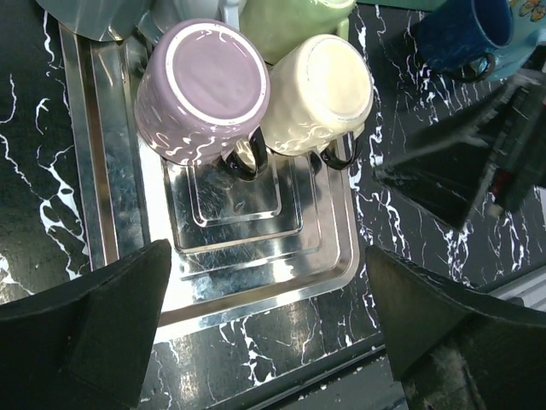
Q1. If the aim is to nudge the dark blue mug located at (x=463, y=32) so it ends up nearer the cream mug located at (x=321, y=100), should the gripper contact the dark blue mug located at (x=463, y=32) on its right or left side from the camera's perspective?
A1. right

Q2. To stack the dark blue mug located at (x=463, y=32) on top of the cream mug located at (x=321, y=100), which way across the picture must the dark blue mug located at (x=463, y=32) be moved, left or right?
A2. left

